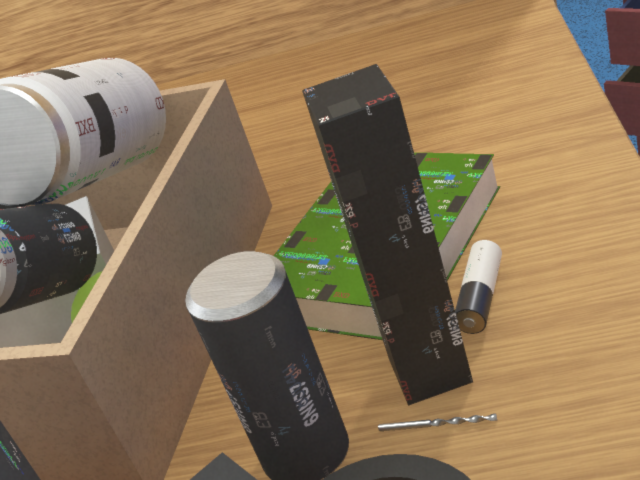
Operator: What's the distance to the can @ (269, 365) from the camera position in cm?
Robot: 46.8 cm
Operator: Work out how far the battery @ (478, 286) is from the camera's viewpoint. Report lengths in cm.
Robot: 58.9 cm
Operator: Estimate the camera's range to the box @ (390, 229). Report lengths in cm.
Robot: 48.2 cm
